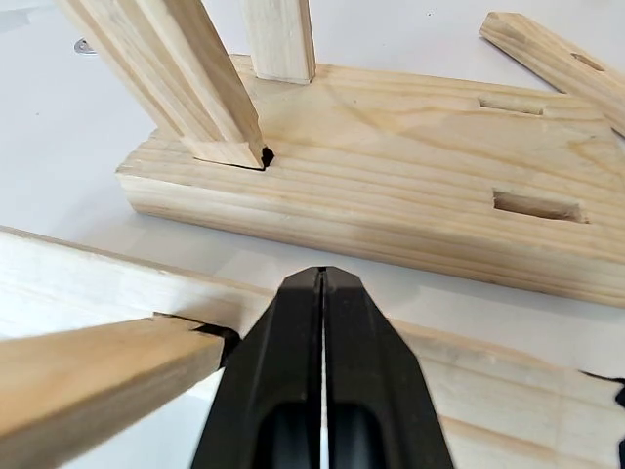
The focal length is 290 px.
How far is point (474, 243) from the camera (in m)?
0.118
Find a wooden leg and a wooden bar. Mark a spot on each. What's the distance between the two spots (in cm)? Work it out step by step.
Wooden leg: pixel (161, 44), depth ~ 9.0 cm
Wooden bar: pixel (276, 23), depth ~ 16.5 cm
Offset across the image ~ 6.9 cm
Depth offset = 16.5 - 9.0 = 7.5 cm
Distance = sqrt(offset across the image**2 + depth offset**2) = sqrt(6.9**2 + 7.5**2) = 10.2 cm
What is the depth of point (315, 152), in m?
0.145
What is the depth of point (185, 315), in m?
0.102
